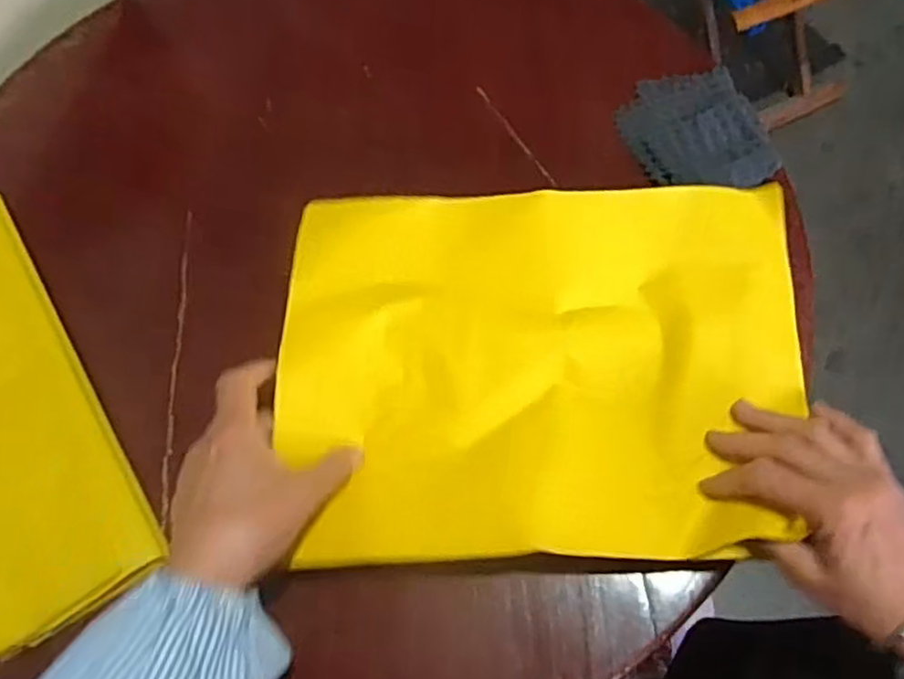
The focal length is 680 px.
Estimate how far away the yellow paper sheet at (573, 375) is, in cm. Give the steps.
Edges: (276, 375), (804, 375)
Physical span ~ 36.5 cm
Span in the image = 804 - 276 = 528 px
Depth = focal length * physical span / span in the image = 680 * 36.5 / 528 = 47.0 cm
